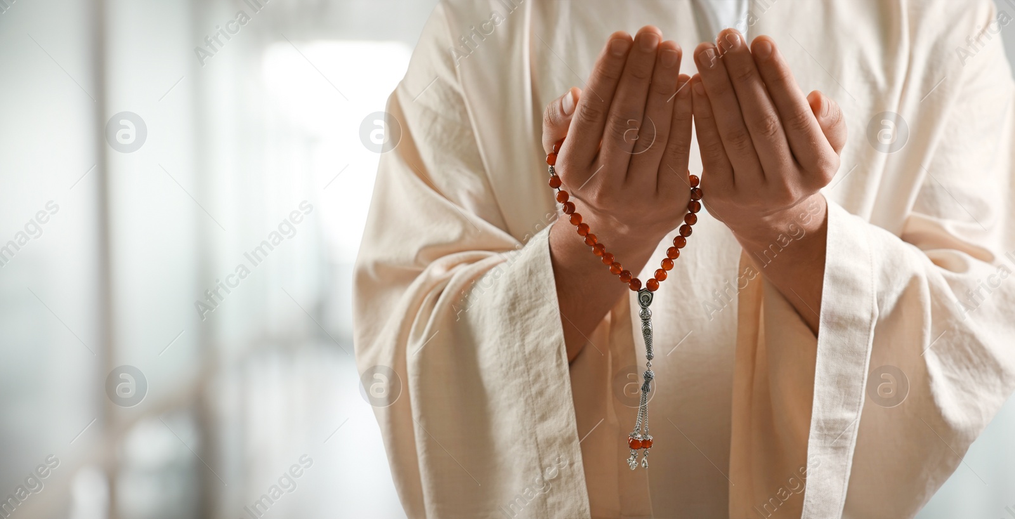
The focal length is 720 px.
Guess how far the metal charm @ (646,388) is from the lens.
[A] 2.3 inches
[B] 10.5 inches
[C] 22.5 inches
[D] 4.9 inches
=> C
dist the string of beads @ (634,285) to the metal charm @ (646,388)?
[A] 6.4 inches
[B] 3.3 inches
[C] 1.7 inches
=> B
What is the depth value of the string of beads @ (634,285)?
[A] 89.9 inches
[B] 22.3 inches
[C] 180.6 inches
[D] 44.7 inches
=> B
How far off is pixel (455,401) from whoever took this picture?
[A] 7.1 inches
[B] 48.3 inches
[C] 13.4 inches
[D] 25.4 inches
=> D
